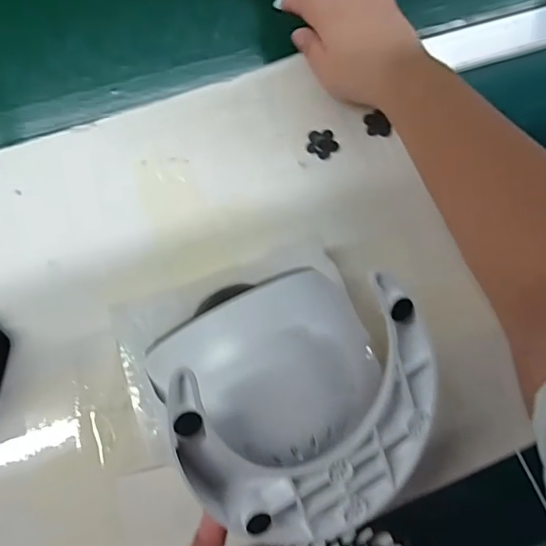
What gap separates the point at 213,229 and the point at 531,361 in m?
0.222

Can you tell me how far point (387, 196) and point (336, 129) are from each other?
3.11 inches

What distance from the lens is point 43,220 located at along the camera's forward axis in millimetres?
341

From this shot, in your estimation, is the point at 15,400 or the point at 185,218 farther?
the point at 185,218

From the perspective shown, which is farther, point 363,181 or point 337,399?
point 363,181

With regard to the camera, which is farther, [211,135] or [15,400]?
[211,135]

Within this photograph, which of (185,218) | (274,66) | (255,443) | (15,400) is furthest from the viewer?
(274,66)

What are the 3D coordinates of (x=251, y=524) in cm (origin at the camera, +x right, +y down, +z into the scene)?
(-0.9, 10.2, 18.4)

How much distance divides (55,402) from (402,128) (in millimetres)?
313

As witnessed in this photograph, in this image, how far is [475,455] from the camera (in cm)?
30.2

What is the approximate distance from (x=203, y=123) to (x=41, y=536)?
1.035 ft

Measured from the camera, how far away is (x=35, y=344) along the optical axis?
0.990 feet

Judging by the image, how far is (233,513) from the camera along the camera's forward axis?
0.187 meters

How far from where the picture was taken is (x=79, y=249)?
13.26 inches

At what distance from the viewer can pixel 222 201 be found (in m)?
0.360

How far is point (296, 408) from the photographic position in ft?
0.697

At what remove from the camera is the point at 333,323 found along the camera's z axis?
8.84 inches

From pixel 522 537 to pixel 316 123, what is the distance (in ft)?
1.070

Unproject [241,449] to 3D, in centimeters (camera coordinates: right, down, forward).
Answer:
(-1.4, 8.0, 20.6)

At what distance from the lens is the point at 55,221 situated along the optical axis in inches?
13.49

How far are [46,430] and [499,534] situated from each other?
29.5 cm

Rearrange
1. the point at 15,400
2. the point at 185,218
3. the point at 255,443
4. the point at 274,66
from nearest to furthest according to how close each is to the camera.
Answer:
1. the point at 255,443
2. the point at 15,400
3. the point at 185,218
4. the point at 274,66

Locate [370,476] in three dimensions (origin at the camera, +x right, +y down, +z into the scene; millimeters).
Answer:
(42, 90, 207)
